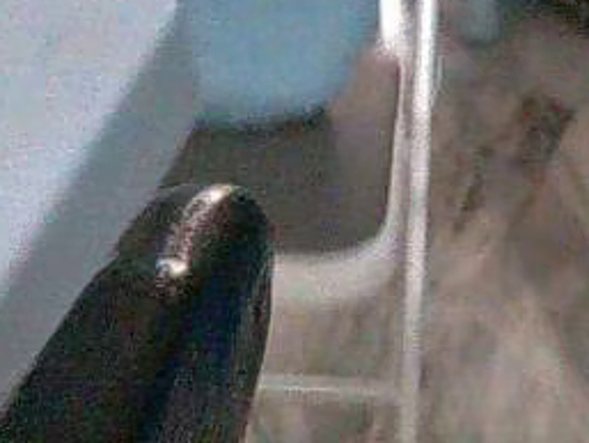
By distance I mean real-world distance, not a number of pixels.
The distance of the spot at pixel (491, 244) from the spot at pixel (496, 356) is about 21.3 cm.
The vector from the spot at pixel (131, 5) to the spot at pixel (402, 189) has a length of 53.1 cm.
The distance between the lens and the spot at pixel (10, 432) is 7.0 cm.
